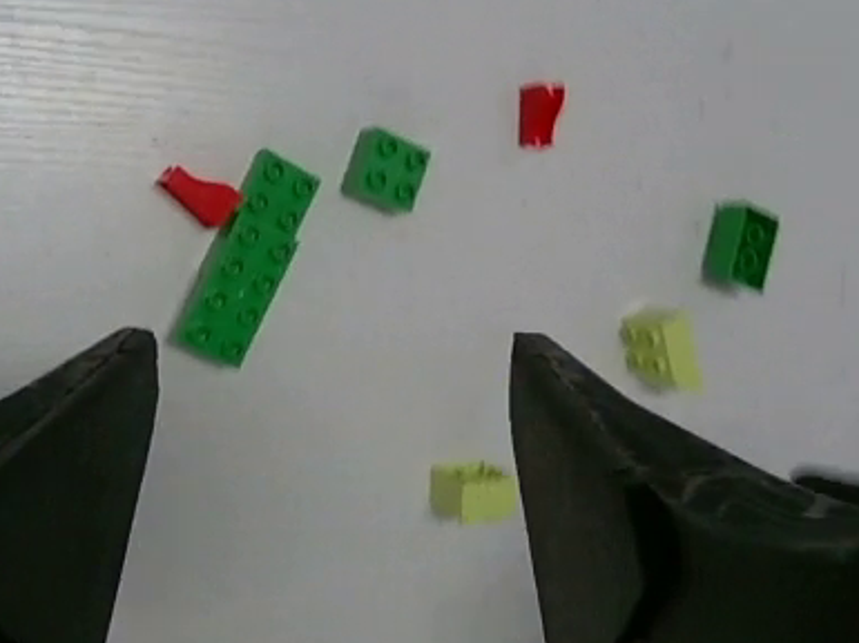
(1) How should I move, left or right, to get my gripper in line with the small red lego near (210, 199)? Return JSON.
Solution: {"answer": "left"}
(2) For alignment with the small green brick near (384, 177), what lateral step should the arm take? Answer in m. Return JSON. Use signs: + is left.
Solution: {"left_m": -0.015}
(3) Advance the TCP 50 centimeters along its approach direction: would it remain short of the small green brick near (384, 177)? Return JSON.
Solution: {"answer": false}
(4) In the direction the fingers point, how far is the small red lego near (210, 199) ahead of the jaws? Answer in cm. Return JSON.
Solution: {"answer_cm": 17.9}
